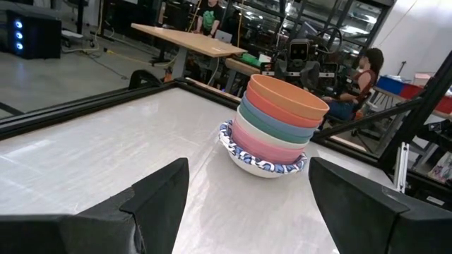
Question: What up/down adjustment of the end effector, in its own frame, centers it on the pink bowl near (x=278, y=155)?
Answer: down 129 mm

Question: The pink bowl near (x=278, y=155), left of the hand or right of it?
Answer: right

